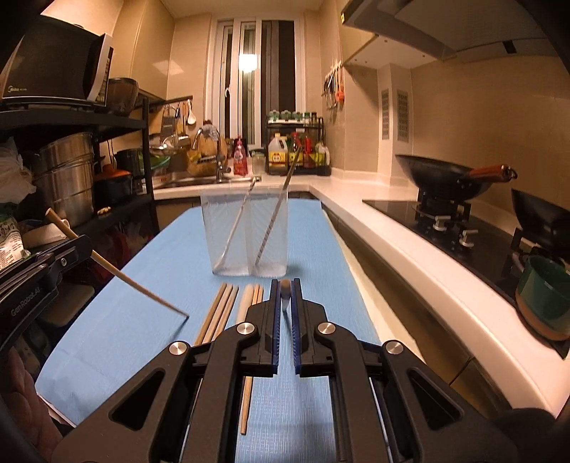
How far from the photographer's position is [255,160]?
1.504 m

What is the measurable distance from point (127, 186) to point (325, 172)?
3.748ft

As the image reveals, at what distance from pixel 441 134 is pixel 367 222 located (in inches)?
29.36

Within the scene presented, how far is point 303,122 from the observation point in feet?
4.481

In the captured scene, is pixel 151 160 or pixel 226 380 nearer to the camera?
pixel 226 380

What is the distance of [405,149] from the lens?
0.999m

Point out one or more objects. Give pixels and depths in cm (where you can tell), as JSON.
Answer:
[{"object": "counter", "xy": [160, 264], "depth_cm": 42.1}, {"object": "clear holder", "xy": [246, 235]}]

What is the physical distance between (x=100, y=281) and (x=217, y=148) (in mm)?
1076

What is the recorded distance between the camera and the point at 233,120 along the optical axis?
151.0 centimetres

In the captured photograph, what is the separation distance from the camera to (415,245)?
14.50 inches

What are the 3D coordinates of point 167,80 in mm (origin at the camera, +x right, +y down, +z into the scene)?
(-909, -1186, 1207)

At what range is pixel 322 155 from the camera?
1.318 meters

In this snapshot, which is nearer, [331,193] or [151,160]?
[331,193]

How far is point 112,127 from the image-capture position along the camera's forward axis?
562 millimetres

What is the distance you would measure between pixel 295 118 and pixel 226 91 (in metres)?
0.635

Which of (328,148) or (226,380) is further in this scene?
(328,148)

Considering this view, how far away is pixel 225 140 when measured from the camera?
147.2 centimetres

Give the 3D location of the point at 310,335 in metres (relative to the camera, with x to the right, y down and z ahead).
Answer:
(0.010, 0.040, 0.078)
